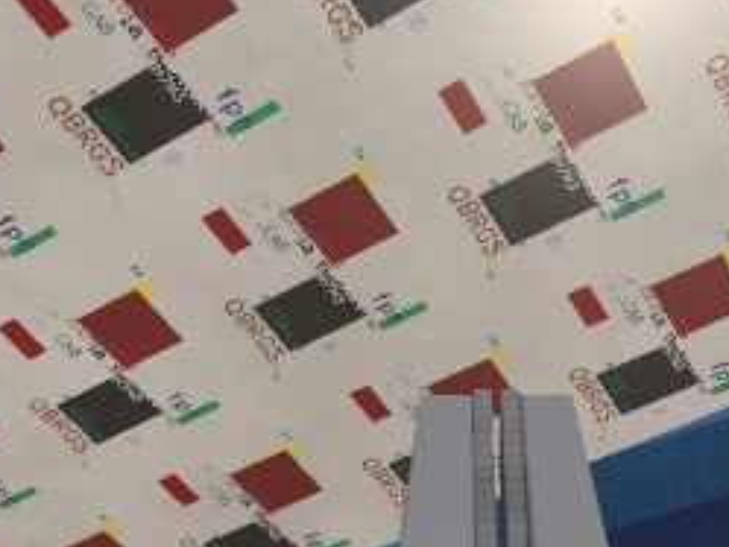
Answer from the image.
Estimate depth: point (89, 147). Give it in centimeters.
21 centimeters
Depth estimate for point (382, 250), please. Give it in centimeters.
23 centimeters
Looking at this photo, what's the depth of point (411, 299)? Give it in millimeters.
233 millimeters
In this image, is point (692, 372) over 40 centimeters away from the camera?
No
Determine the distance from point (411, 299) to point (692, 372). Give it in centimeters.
7 centimeters
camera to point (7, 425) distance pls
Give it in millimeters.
259 millimeters
